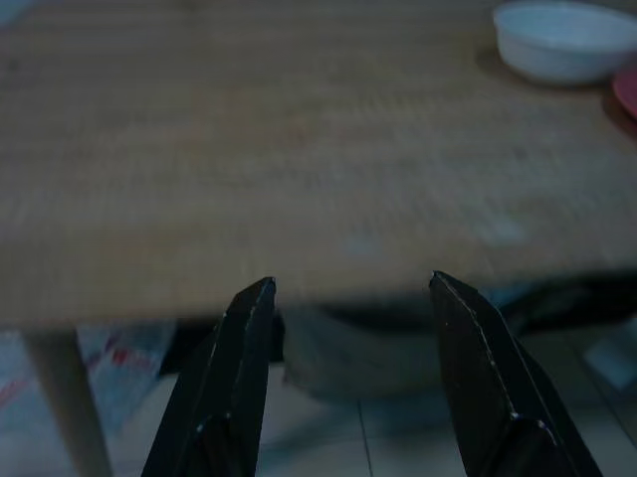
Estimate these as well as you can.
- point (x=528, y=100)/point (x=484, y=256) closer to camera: Point (x=484, y=256)
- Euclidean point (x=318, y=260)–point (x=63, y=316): 13.8 centimetres
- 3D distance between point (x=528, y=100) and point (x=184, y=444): 43.2 centimetres
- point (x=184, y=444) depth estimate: 6.0 centimetres
